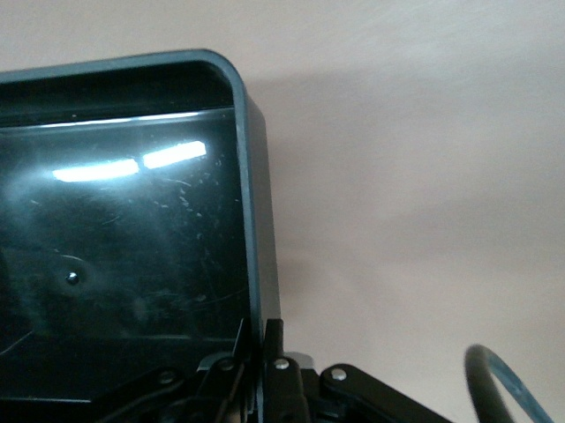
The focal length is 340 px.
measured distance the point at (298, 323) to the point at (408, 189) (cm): 14.2
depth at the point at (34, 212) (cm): 24.6
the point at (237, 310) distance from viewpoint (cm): 24.3
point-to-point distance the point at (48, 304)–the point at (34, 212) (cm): 7.3
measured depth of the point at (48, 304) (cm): 26.2
